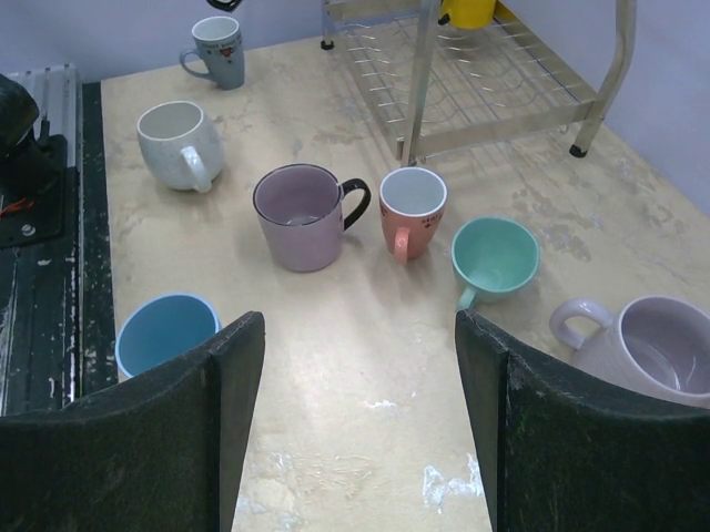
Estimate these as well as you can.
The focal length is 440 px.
Q1. Measured from the gripper's fingertips, which is farther: the white mug at column 179, row 139 or the blue mug at column 173, row 321?
A1. white mug

Q2. What direction should the gripper shift laterally to get closer to the pale green mug at column 494, row 249?
A2. right

Q3. With respect to the image's vertical axis, is the white mug at column 179, row 139 displaced down or up from the pale green mug at column 494, row 249?
A3. up

Q4. fingertips short of the pale green mug at column 494, row 249 after moving the gripper 30 cm forward? Return a boolean.
A4. False

